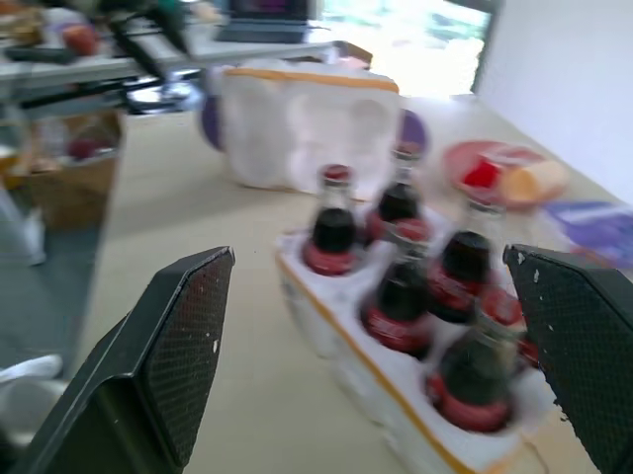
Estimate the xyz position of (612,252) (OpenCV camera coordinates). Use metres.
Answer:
(0.386, 0.022, 0.493)

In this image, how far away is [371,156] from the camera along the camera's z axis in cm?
55.1

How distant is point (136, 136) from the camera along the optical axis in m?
0.764

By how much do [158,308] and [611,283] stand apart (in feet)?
0.269

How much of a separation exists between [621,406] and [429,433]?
0.204 meters

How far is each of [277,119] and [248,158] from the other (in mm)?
77

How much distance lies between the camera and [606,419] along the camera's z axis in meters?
0.067

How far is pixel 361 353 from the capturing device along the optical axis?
0.287 metres

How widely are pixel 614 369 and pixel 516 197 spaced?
1.919 feet

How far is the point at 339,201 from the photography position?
0.325m

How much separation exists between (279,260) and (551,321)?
0.297m

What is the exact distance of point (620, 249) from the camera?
1.619 feet

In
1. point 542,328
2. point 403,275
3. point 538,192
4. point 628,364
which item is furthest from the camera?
point 538,192

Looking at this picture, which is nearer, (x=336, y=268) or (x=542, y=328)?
(x=542, y=328)

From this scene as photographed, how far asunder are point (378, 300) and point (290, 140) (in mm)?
333

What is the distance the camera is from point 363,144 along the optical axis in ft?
1.784

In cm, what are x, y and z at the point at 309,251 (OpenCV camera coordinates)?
(-0.3, 1.4, 35.1)

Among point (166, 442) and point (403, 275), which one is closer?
point (166, 442)

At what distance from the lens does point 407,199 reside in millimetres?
369

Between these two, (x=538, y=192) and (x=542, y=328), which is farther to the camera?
(x=538, y=192)

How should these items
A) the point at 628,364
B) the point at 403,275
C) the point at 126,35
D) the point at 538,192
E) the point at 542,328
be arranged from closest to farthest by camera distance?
the point at 628,364 → the point at 542,328 → the point at 403,275 → the point at 126,35 → the point at 538,192

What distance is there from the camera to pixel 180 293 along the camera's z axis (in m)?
0.071

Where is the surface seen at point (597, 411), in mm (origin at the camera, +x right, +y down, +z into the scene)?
(51, 31, 69)
